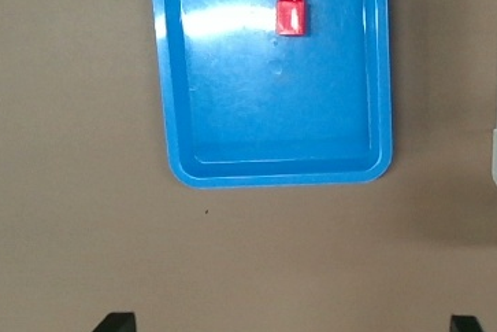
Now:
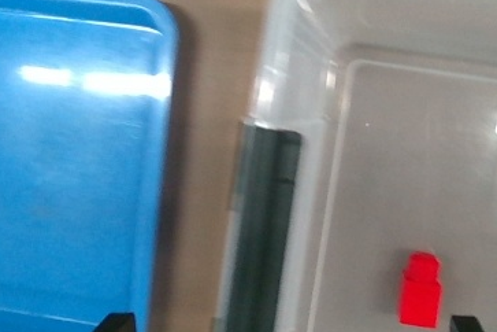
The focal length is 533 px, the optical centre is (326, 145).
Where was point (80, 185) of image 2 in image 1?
[313, 50]
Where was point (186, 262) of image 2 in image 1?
[407, 95]
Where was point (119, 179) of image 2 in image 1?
[345, 39]
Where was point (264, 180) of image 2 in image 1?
out of view
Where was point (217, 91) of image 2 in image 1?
out of view
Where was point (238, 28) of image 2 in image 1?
out of view
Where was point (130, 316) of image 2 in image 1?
on the gripper
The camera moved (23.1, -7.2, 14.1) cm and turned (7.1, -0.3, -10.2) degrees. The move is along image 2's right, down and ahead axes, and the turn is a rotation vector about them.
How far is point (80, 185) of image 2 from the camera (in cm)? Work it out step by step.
Match in image 1: (313, 50)
Lens distortion: small
With the camera's turn undone = (313, 50) rotated by (-7.1, 0.3, 10.2) degrees = (327, 116)
Disparity in x = 327 - 80 = 247 px
Pixels from centre = 327 - 326 = 1 px
Depth = (focal length × move right - pixels from centre × move ahead) / disparity = (533 × 23.1 - 1 × 14.1) / 247 = (12312.3 - 14.1) / 247 = 12298.2 / 247 = 49.8 cm
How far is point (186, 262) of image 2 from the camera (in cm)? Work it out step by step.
Match in image 1: (407, 95)
Lens distortion: small
With the camera's turn undone = (407, 95) rotated by (-7.1, 0.3, 10.2) degrees = (411, 176)
Disparity in x = 411 - 186 = 225 px
Pixels from centre = 411 - 326 = 85 px
Depth = (focal length × move right - pixels from centre × move ahead) / disparity = (533 × 23.1 - 85 × 14.1) / 225 = (12312.3 - 1198.5) / 225 = 11113.8 / 225 = 49.4 cm
